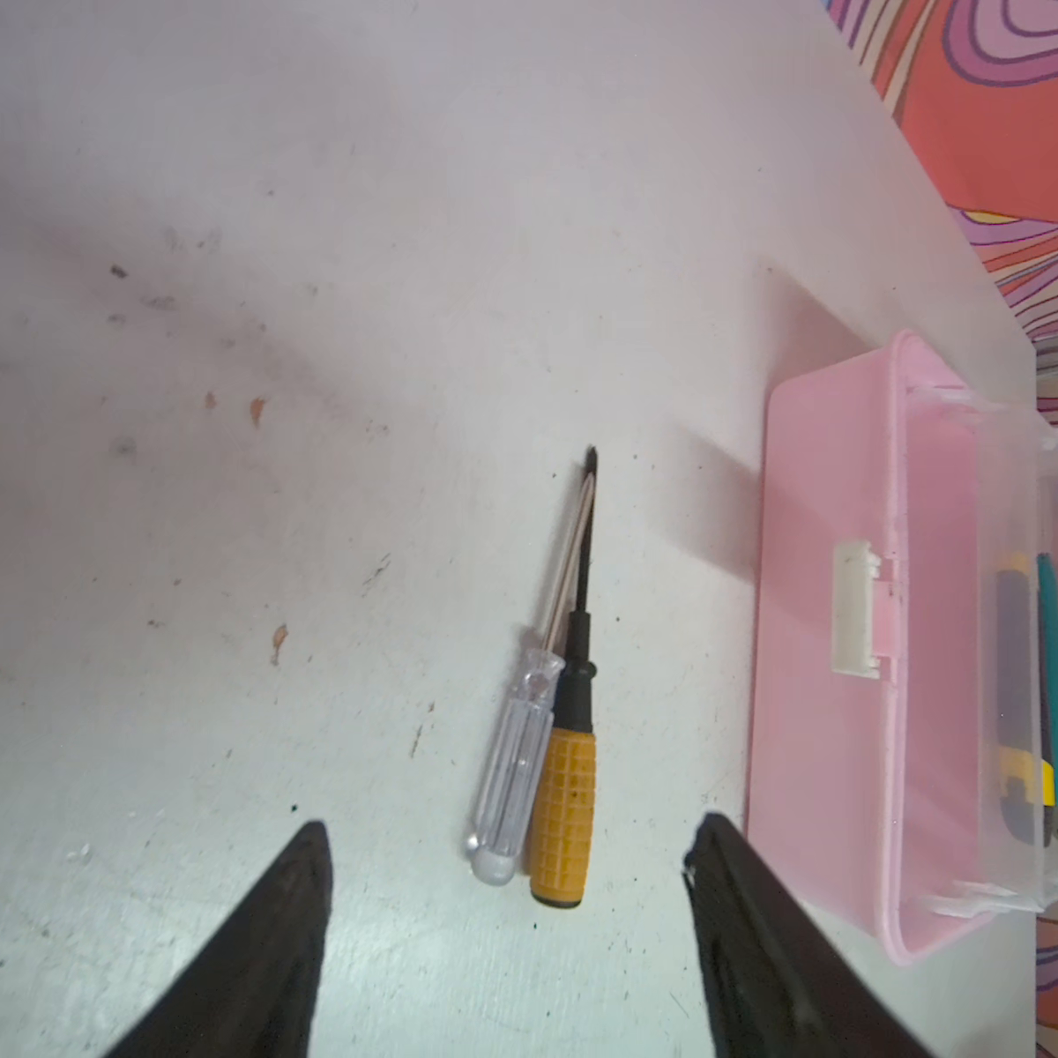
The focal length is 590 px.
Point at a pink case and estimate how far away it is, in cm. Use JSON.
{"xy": [865, 740], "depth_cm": 25.9}
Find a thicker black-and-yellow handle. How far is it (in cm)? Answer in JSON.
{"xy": [559, 846], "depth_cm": 20.8}
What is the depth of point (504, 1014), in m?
0.213
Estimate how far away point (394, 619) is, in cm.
19.6
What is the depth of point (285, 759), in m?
0.174
